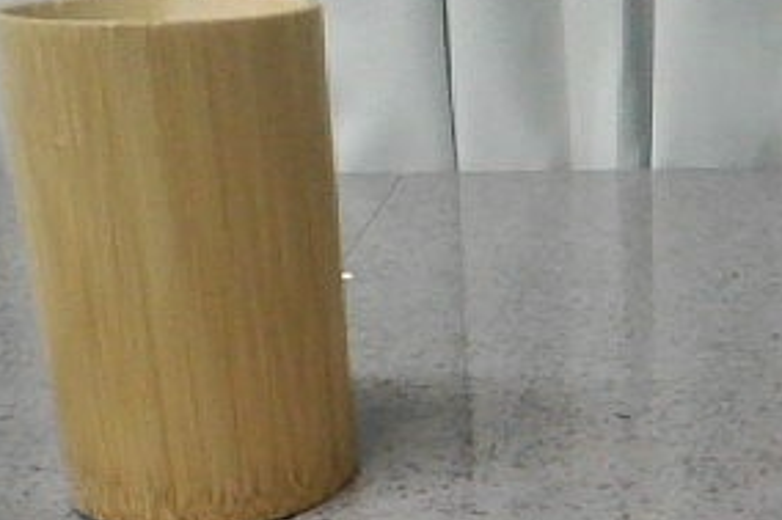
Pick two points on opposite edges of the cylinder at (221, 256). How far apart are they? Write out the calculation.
Physical size ~ 7.5 cm
Edges: (34, 272), (336, 247)
Apparent size = sqrt((336 - 34)**2 + (272 - 247)**2) = 303 px
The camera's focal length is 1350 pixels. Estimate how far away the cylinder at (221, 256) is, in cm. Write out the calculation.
Distance = focal length * physical size / apparent size = 1350 * 7.5 / 303 = 33.4 cm
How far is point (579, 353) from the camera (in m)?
0.485
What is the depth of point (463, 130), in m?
0.751
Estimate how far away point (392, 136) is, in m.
0.756
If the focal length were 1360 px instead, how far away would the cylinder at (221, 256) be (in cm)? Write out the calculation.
Distance = focal length * physical size / apparent size = 1360 * 7.5 / 303 = 33.7 cm
